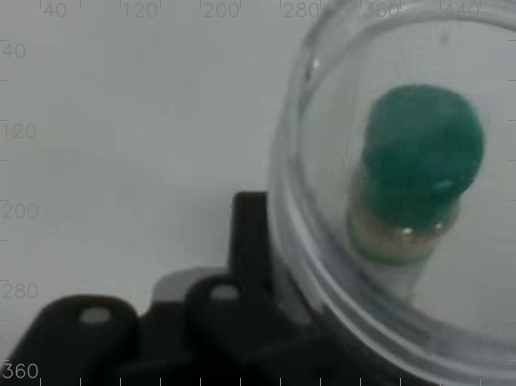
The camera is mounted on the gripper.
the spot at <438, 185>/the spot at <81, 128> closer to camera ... spot at <438, 185>
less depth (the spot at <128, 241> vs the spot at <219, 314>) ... spot at <219, 314>
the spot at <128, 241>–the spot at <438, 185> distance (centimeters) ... 13.8
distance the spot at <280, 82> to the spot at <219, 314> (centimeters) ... 31.2
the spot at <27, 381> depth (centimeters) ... 12.6
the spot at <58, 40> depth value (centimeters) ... 44.3
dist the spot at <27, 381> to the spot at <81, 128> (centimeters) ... 30.2
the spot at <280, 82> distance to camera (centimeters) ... 44.4
